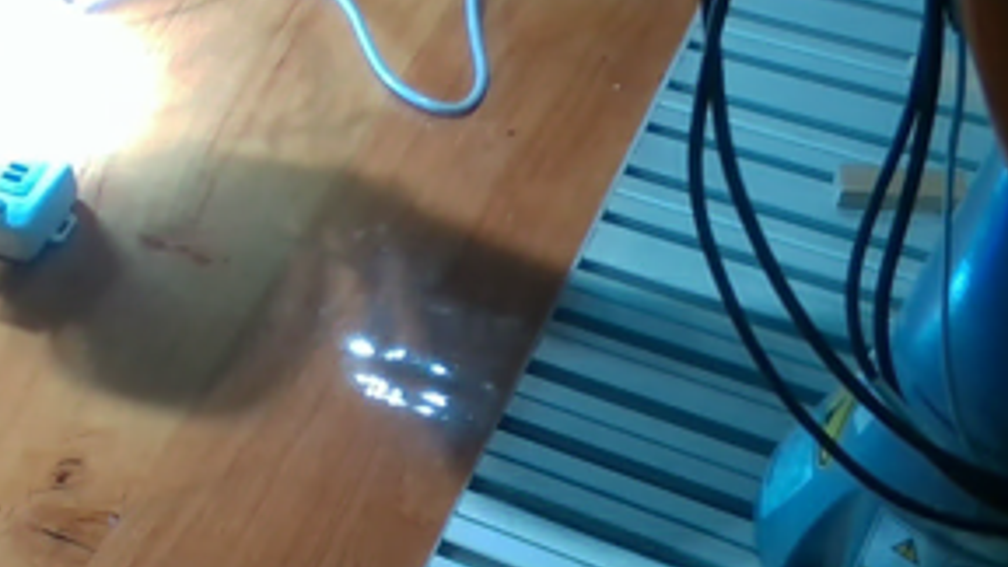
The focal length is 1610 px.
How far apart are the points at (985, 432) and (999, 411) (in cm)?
1.1
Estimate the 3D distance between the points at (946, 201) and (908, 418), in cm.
9.6
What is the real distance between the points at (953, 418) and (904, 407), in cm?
2.5
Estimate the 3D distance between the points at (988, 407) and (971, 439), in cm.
1.6
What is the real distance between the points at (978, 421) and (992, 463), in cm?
1.9
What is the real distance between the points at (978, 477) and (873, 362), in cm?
6.9
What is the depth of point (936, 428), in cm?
68.4
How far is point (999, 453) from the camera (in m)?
0.665
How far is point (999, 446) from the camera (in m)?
0.664
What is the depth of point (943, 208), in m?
0.703
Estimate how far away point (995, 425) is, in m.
0.664
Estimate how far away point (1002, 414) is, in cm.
66.2
